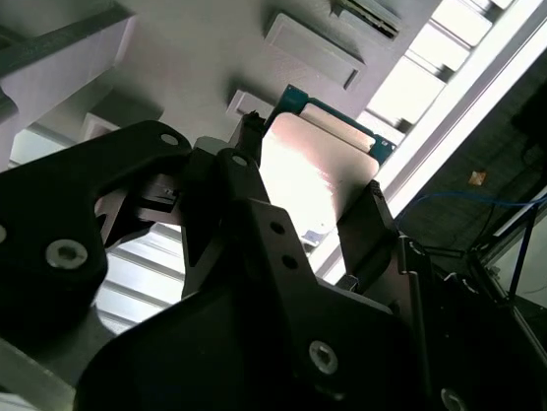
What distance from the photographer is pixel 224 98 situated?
23.6 cm

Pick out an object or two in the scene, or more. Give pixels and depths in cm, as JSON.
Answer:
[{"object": "cpu", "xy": [305, 157], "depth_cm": 14.4}, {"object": "gray fixture plate", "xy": [186, 20], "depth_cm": 21.1}]

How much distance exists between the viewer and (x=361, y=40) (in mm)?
216

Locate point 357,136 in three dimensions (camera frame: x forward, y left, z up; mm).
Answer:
(148, -32, 26)

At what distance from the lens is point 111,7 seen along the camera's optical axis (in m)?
0.207

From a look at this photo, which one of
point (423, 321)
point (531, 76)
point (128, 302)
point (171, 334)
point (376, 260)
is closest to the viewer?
point (171, 334)

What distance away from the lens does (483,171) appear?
1.199 meters

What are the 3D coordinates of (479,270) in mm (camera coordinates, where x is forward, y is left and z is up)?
(1197, -635, -200)

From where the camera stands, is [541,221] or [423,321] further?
[541,221]

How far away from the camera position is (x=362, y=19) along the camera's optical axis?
0.190 m

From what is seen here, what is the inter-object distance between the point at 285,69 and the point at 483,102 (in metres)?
0.127

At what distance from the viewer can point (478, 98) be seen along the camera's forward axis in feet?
0.788

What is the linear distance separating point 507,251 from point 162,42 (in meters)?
1.285

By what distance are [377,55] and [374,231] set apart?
0.131 m

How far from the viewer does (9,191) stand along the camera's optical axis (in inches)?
2.85

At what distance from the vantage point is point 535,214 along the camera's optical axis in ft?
3.662

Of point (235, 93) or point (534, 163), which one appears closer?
point (235, 93)
